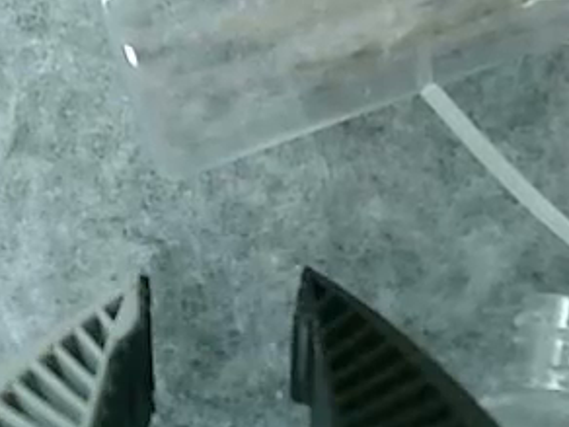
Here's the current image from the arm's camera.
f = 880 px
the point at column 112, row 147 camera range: 0.169 m
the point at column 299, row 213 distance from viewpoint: 0.167 m
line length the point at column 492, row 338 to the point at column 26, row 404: 0.090 m
